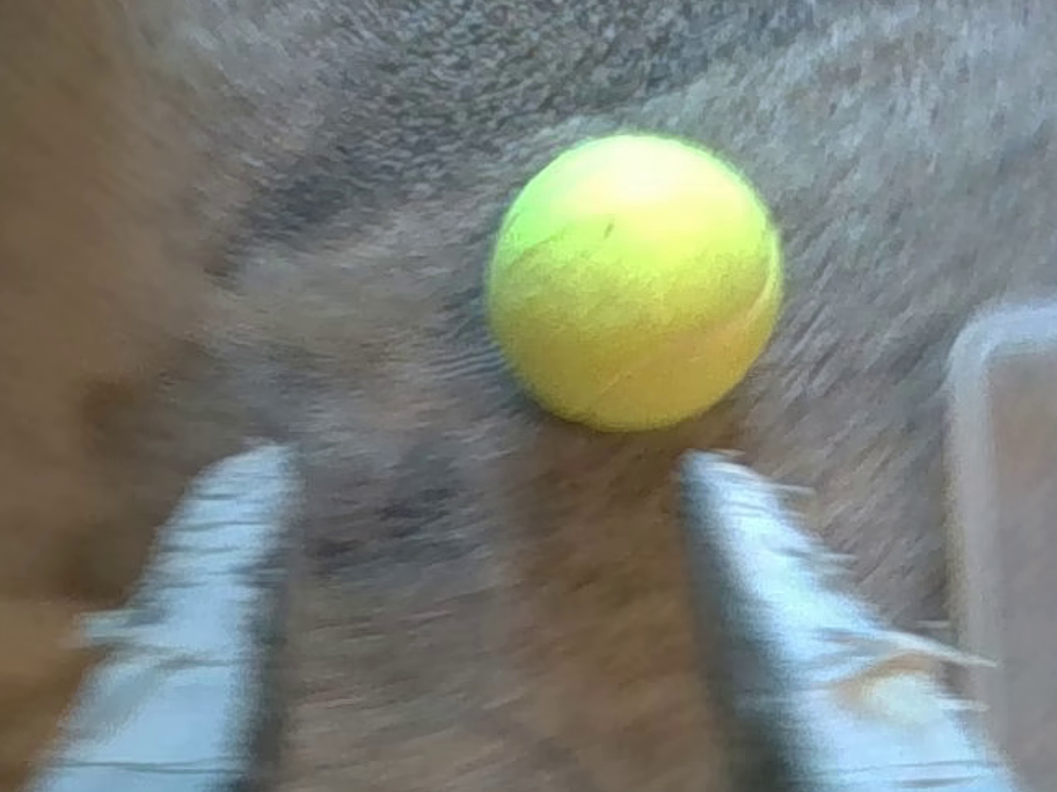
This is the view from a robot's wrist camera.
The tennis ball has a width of 7 cm.
